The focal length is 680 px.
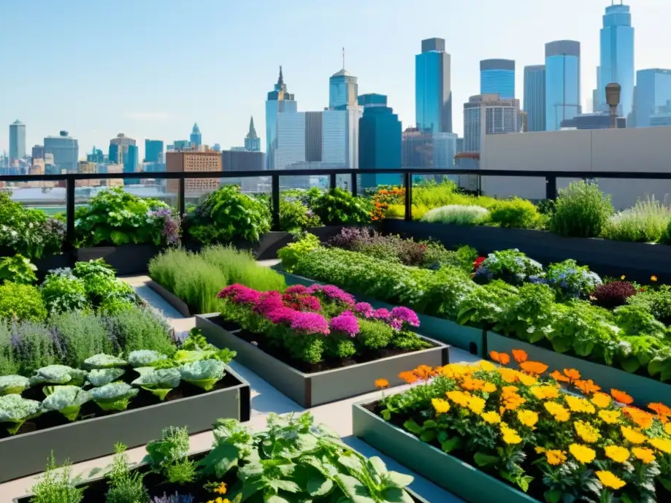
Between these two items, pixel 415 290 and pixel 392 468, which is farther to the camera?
pixel 415 290

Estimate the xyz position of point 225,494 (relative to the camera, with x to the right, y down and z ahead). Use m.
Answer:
(-0.42, 0.93, 2.59)

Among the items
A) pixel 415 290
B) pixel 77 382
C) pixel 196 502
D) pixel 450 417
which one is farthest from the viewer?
pixel 415 290

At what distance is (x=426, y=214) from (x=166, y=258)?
3782mm

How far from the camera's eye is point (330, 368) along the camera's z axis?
4.14m

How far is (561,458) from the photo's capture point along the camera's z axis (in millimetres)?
2519

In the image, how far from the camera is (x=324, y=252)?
7553mm

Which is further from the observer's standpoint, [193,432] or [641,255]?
[641,255]

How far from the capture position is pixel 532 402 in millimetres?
3018

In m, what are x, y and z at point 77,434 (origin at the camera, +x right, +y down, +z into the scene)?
(-1.22, 0.86, 3.23)

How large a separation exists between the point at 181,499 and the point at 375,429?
1.15 meters

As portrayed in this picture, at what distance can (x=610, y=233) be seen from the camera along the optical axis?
23.6 ft

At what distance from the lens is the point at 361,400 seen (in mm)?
3983

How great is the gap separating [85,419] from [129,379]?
552mm

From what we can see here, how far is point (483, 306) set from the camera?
4.90 meters

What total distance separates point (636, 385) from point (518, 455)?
58.3 inches

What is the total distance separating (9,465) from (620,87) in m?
21.2

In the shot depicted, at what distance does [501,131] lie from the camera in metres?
47.2

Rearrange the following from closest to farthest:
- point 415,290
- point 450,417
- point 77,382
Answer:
point 450,417
point 77,382
point 415,290

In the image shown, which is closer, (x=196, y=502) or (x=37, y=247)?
(x=196, y=502)

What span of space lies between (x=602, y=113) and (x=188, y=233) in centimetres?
5797

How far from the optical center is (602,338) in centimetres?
406

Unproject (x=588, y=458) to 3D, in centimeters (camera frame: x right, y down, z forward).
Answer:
(92, 75, 246)
